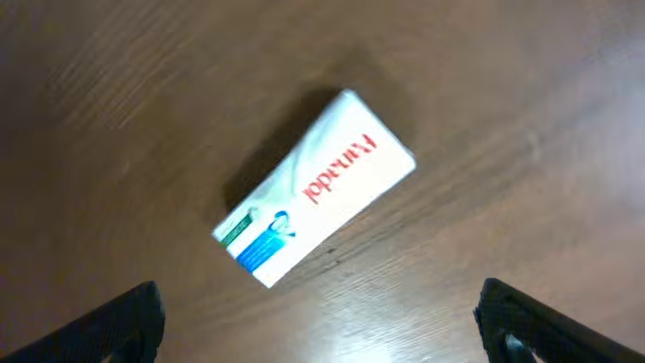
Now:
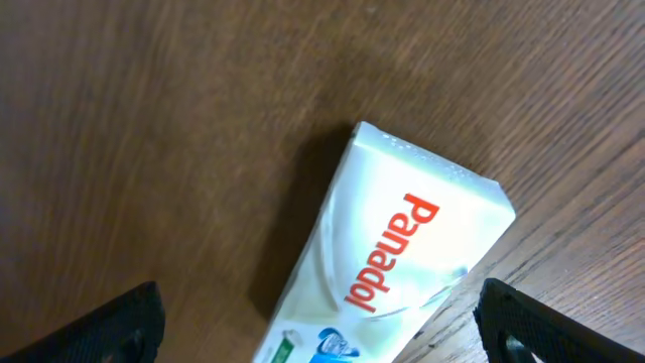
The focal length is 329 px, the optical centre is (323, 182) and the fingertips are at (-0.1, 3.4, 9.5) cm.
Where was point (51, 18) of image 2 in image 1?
out of view
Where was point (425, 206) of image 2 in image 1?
[371, 143]
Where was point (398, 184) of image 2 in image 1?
[361, 125]
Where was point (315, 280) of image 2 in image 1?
[289, 173]
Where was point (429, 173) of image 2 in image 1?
[380, 126]
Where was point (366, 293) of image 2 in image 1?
[317, 190]
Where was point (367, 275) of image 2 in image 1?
[322, 178]
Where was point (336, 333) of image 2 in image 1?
[286, 216]
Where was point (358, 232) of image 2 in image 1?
[328, 148]
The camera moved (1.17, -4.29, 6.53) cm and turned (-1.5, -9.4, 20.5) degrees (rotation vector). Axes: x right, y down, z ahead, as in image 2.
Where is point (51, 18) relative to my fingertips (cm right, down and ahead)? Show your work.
In image 1: out of view, so can't triangulate
Depth ≈ 13.1 cm
Right of the camera ≈ -11.0 cm
Down from the camera ≈ -6.6 cm
Offset = (right, down, depth) - fingertips = (-11.0, -6.6, 13.1) - (-0.1, 3.4, 9.5) = (-10.9, -10.0, 3.6) cm
Is that point where the fingertips would close? no
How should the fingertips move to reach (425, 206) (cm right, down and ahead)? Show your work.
In image 1: (371, 143)
Lens distortion: small
With the camera's turn undone = (371, 143) rotated by (1.5, 9.4, -20.5) degrees = (408, 108)
Disparity in y = 108 - 206 = -98 px
Pixels from centre = 108 - 182 = -74 px
Depth = (focal length · move down - pixels from centre · move ahead) / disparity = (329 · (-4.29) - (-74) · 6.53) / (-98) = (-1411.41 - (-483.22)) / (-98) = -928.19 / (-98) = 9.5 cm
Right of the camera = (x - centre x) · depth / focal length = (425 - 323) · 9.5 / 329 = 2.9 cm
Down from the camera = (y - centre y) · depth / focal length = (206 - 182) · 9.5 / 329 = 0.7 cm
Offset = (right, down, depth) - fingertips = (2.9, 0.7, 9.5) - (-0.1, 3.4, 9.5) = (3.0, -2.7, 0.0) cm
Is that point where the fingertips would close? no
